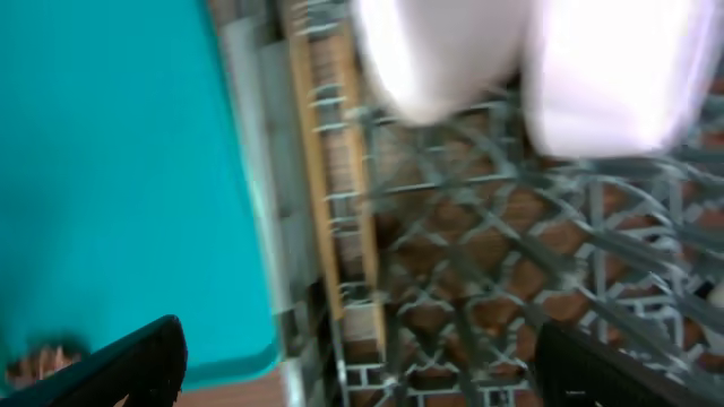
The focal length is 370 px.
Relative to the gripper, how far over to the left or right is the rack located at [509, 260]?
From here, 11 cm to the right.
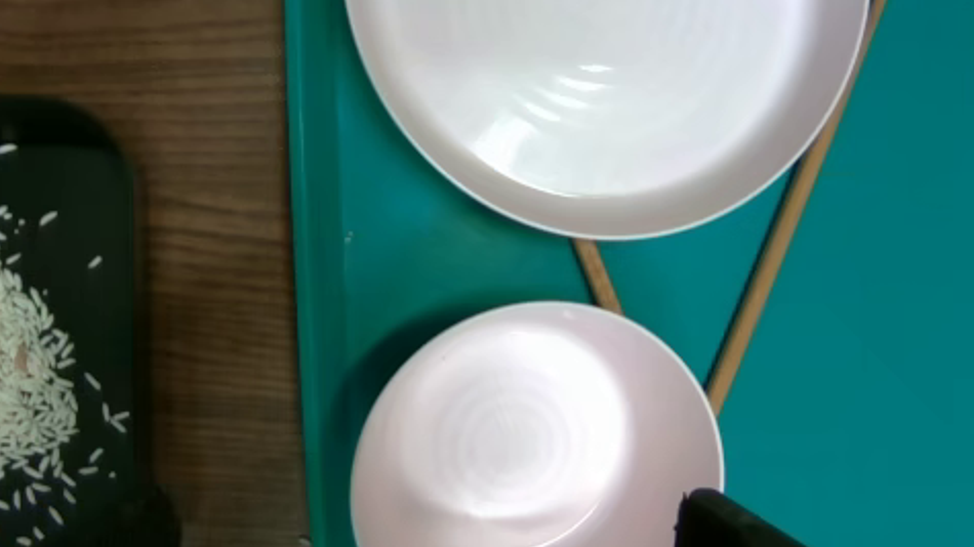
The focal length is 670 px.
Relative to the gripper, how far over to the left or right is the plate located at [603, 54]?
From here, 6 cm to the right.
